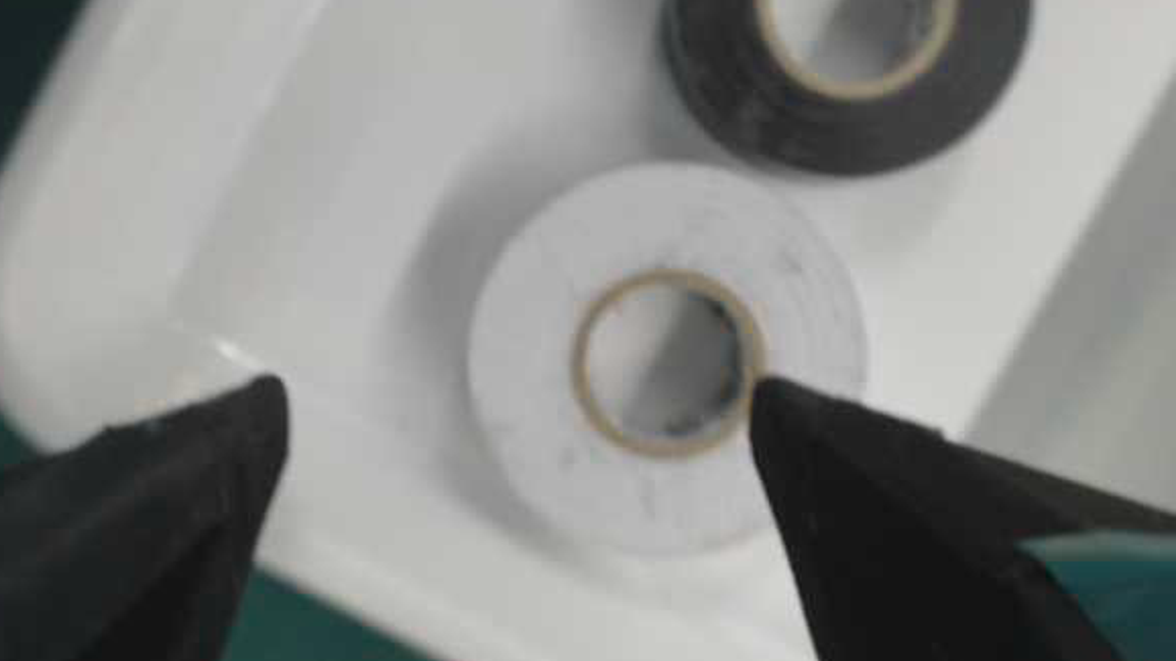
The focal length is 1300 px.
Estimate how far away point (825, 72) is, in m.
0.257
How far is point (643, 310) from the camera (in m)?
0.262
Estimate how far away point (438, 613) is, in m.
0.231
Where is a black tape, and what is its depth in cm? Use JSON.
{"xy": [739, 90], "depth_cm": 24.1}
